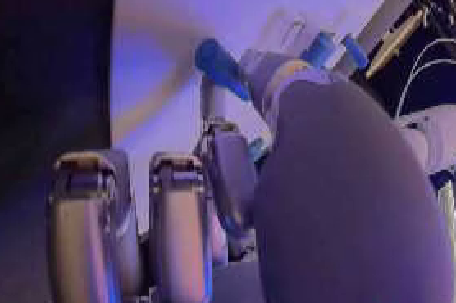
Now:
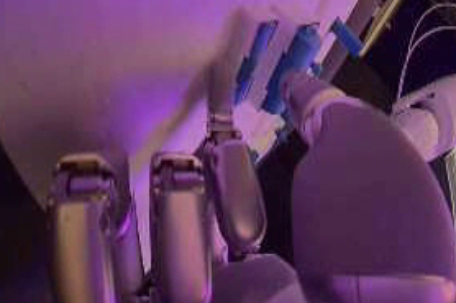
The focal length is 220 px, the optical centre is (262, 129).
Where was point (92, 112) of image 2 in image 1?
[171, 56]
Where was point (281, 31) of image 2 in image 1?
[305, 33]
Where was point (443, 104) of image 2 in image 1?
[436, 128]
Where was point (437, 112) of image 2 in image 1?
[429, 135]
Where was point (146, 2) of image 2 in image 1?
out of view
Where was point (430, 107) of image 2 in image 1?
[424, 129]
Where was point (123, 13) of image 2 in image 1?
out of view
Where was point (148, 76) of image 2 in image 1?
[212, 42]
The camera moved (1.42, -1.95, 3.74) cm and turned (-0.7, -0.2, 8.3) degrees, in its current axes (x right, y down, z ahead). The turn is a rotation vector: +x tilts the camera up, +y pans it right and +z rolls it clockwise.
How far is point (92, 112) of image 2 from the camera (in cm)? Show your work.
In image 1: (171, 56)
Lens distortion: too large to triangulate
Depth by eye ≈ 7.0 cm
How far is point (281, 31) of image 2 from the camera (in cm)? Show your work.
In image 1: (305, 33)
Lens distortion: too large to triangulate
Depth by eye ≈ 13.1 cm
